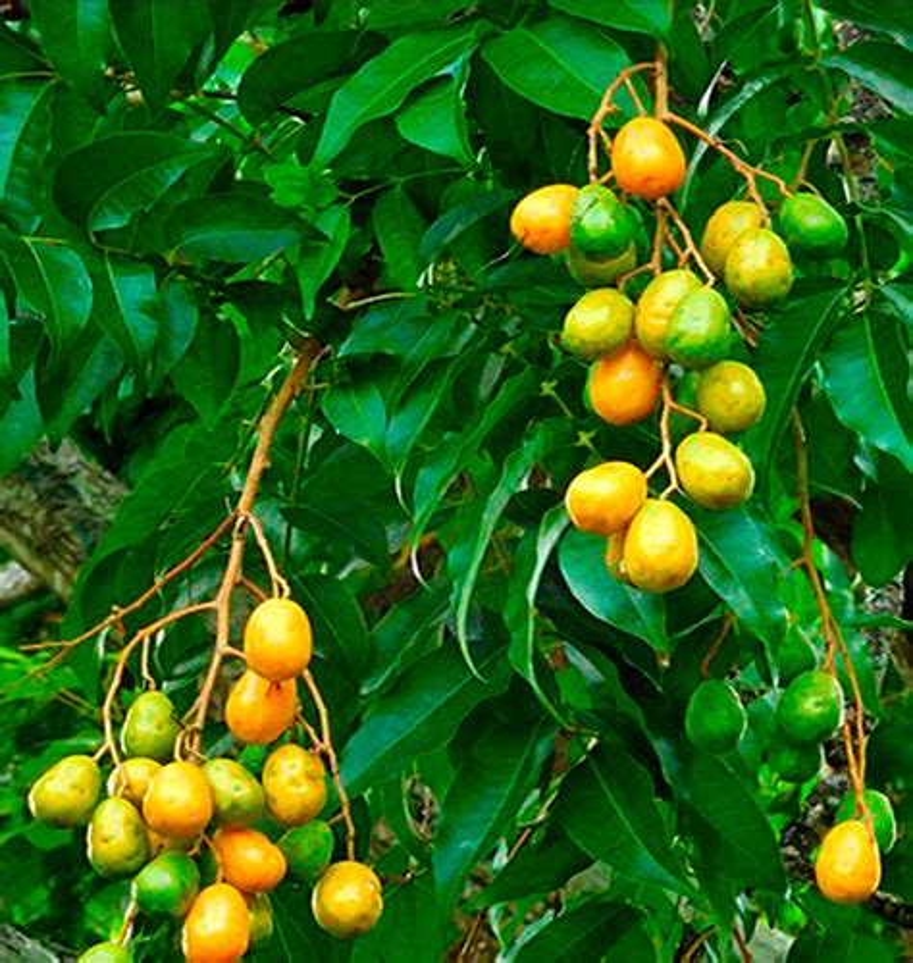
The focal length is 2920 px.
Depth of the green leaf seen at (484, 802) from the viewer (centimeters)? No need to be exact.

About 163 centimeters.

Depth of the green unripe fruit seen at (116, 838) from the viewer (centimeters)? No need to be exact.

About 148 centimeters.

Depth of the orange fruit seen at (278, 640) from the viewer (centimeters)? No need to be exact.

About 149 centimeters.

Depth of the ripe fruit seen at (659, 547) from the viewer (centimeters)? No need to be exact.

About 141 centimeters.

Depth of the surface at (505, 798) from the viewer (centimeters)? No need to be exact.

About 164 centimeters.

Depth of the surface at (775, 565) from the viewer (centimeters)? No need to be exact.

About 156 centimeters.

